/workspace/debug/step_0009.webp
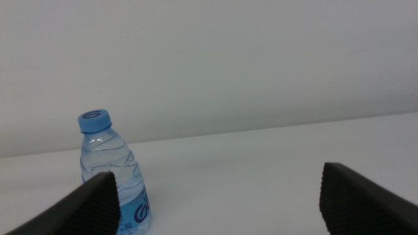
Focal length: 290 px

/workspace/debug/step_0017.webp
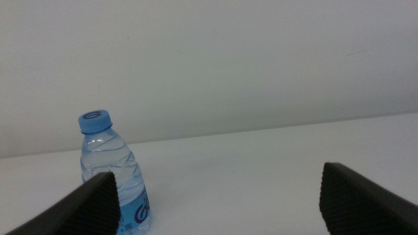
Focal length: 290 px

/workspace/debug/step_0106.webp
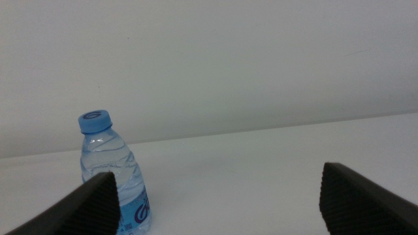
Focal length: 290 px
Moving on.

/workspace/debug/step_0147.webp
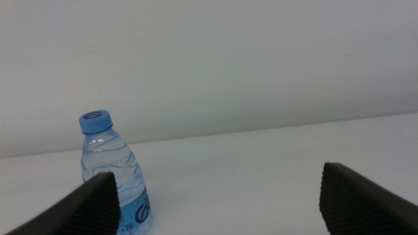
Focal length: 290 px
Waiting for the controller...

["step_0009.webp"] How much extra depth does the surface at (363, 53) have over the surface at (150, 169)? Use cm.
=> 10.8 centimeters
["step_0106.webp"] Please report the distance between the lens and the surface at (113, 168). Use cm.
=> 32.6 centimeters
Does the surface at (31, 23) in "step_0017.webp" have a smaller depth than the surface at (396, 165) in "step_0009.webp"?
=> nope
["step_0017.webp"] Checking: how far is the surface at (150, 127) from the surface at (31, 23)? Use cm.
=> 31.0 centimeters
